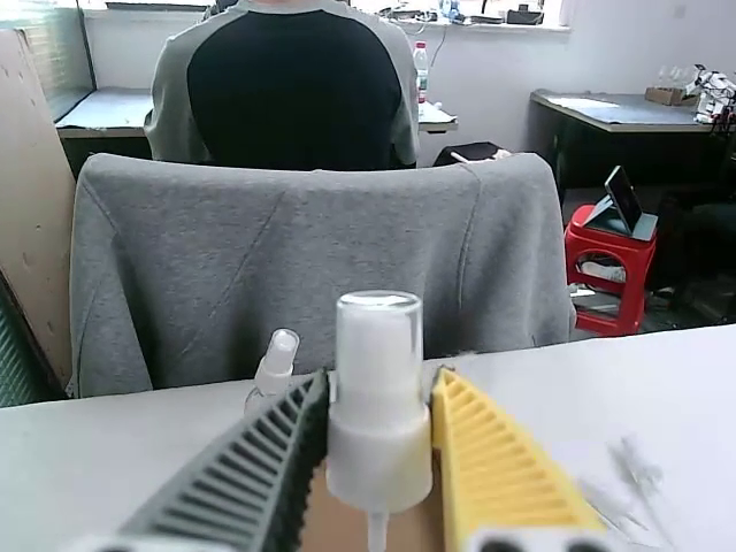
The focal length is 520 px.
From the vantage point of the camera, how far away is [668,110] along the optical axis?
5.735ft

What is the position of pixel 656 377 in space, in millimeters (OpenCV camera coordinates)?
(279, 98, 510)

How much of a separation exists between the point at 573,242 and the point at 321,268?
45.15 inches

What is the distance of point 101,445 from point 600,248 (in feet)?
4.303

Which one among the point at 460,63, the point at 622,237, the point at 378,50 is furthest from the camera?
the point at 460,63

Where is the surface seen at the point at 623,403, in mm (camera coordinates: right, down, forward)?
(234, 116, 481)

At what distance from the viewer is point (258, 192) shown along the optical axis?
1.530ft

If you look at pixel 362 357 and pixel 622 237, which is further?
pixel 622 237

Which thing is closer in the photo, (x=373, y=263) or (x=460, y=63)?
(x=373, y=263)

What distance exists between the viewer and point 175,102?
0.790 m

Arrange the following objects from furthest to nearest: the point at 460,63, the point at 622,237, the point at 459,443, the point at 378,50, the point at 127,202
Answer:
the point at 460,63, the point at 622,237, the point at 378,50, the point at 127,202, the point at 459,443

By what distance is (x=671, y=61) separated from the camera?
211.1 centimetres

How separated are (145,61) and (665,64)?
6.639ft

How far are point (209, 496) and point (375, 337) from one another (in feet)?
0.147

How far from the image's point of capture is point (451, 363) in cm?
53.4

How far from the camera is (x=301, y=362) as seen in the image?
0.522 meters

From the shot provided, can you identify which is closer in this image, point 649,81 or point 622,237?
point 622,237

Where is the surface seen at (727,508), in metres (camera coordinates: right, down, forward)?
(0.263, 0.170, 0.379)

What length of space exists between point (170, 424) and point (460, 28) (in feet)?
6.321

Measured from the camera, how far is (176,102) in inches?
31.08

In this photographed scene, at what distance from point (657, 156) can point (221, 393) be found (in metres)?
1.840

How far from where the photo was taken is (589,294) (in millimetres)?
1510

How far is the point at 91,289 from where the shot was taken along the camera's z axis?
0.473 m
